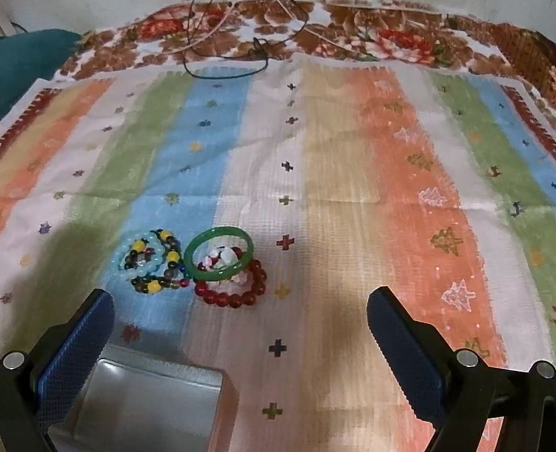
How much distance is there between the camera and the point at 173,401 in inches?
9.13

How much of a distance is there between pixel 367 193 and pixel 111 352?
322mm

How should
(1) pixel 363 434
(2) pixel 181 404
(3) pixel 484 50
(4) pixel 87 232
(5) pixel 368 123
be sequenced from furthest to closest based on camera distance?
1. (3) pixel 484 50
2. (5) pixel 368 123
3. (4) pixel 87 232
4. (2) pixel 181 404
5. (1) pixel 363 434

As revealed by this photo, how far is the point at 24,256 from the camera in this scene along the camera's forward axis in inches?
12.65

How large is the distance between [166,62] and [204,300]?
0.623 meters

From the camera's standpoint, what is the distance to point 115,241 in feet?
1.131

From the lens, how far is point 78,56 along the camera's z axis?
72.0cm

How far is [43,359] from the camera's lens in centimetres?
6.2

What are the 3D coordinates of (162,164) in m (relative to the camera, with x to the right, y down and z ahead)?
(-0.165, -0.088, 0.430)

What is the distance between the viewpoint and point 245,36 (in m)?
0.708

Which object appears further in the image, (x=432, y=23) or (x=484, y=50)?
(x=432, y=23)

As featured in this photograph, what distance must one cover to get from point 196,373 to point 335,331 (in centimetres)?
12.6

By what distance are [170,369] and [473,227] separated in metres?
0.361

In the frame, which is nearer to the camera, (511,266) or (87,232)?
(511,266)

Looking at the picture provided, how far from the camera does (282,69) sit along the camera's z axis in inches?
23.41

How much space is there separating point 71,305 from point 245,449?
0.756 feet

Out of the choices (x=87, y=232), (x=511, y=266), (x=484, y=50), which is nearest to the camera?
(x=511, y=266)

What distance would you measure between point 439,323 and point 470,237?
0.123 metres

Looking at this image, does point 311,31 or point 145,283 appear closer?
point 145,283

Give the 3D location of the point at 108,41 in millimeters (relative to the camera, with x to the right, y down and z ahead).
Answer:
(-503, -555, 745)

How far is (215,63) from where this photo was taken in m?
0.646

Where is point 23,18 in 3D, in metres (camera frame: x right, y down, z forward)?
(-0.947, -0.781, 0.716)

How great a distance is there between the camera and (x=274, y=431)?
0.712 ft
